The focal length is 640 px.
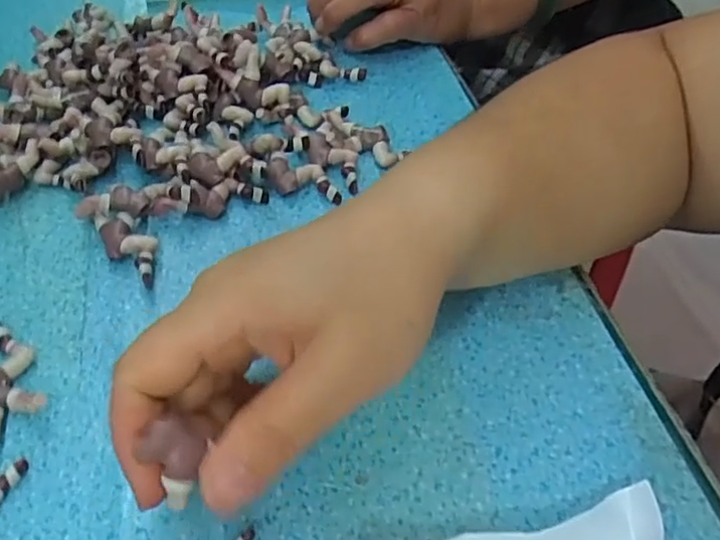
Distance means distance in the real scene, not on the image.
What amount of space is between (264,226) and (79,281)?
0.095 metres

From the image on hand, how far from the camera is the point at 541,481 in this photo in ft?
0.848

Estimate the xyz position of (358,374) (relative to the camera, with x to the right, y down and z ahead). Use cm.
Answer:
(-0.2, 3.1, 19.7)

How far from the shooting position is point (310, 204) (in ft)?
1.102

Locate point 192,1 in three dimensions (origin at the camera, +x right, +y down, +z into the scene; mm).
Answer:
(-126, -202, 457)

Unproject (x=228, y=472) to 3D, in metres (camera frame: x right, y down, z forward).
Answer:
(-0.039, 0.058, 0.186)

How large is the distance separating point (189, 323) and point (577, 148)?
17.7 centimetres

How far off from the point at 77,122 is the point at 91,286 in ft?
0.336

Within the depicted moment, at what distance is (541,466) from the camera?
10.33 inches

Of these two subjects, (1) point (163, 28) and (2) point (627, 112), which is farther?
(1) point (163, 28)

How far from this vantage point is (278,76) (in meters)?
0.380

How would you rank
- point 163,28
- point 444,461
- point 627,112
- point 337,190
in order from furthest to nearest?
point 163,28 > point 337,190 > point 627,112 > point 444,461

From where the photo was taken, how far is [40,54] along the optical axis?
382mm

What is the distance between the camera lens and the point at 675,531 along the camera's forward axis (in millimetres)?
254

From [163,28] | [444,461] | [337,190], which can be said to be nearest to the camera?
[444,461]

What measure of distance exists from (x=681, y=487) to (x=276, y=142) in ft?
0.743

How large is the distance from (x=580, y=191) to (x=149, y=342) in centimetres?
19.0

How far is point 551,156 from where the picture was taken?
27.0 cm

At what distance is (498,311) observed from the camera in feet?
1.001

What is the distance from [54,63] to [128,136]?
0.362 feet

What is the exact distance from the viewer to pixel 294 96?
0.374 metres

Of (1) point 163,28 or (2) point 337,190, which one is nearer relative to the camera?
(2) point 337,190
